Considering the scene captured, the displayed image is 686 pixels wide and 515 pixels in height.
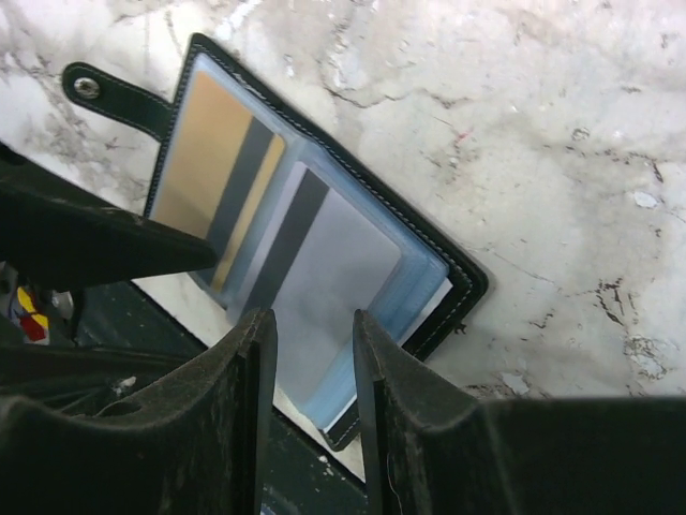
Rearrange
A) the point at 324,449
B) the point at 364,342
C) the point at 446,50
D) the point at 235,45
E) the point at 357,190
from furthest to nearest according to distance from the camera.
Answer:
the point at 324,449, the point at 235,45, the point at 357,190, the point at 446,50, the point at 364,342

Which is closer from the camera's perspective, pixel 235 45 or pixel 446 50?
pixel 446 50

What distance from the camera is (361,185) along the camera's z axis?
0.163 m

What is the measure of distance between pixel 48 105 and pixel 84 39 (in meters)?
0.067

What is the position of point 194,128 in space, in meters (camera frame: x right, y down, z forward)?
(-0.066, -0.057, 0.203)

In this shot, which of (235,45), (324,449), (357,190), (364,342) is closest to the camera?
(364,342)

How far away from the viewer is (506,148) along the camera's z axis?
0.137 metres

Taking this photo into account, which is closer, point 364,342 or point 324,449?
point 364,342

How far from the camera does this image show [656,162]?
11.7cm

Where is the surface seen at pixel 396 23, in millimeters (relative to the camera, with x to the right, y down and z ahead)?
(17, -75, 148)

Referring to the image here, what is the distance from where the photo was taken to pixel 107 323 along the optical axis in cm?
31.3

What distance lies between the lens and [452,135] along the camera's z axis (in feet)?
0.478

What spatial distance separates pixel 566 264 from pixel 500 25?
0.070 meters

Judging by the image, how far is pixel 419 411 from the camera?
0.070 metres

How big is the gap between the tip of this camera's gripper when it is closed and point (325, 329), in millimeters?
33

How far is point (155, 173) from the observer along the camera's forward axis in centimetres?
23.5

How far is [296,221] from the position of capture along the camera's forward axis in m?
0.177

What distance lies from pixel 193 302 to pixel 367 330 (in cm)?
15.4

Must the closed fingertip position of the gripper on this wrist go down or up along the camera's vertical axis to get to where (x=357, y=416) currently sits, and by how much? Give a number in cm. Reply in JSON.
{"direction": "down", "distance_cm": 4.4}

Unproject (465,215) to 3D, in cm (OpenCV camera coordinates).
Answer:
(3.9, -1.3, 14.9)

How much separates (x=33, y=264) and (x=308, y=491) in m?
0.161

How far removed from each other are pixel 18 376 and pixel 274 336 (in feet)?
0.230

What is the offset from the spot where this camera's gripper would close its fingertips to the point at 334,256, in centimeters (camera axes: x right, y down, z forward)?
(0.7, -2.0, 2.1)

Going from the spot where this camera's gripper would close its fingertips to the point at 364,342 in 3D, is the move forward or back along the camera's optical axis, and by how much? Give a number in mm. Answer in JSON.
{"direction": "back", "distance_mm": 37}

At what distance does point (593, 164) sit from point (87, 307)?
32.6 cm

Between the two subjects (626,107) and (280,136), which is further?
(280,136)

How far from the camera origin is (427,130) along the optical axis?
0.150 meters
